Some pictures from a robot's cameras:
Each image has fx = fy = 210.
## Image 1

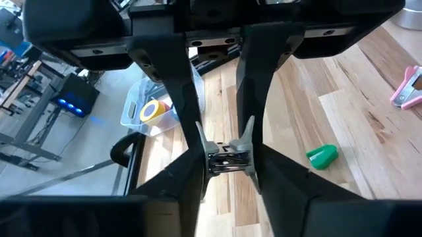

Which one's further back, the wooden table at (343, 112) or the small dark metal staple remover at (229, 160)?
The wooden table.
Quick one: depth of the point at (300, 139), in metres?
0.334 m.
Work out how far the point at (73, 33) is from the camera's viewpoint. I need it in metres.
0.098 m.
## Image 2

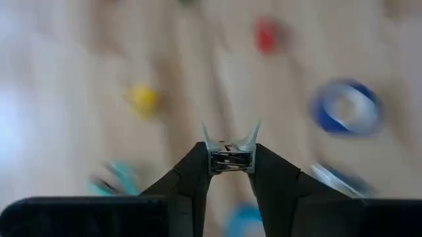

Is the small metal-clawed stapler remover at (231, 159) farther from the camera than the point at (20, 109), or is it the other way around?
The point at (20, 109).
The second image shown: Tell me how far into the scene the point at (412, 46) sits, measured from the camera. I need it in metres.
0.264 m.
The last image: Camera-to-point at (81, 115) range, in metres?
0.282 m.
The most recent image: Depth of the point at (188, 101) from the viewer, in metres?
0.275 m.
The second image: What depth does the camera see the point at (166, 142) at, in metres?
0.271 m.
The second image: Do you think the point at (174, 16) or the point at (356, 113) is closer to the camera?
The point at (356, 113).
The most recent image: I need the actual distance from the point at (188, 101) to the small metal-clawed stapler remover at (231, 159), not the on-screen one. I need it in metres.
0.188 m.
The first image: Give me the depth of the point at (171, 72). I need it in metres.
0.109 m.
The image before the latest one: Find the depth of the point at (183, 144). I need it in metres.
0.469 m.
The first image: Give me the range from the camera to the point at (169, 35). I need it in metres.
0.101 m.
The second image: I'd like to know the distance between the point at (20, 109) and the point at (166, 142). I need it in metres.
0.209 m.
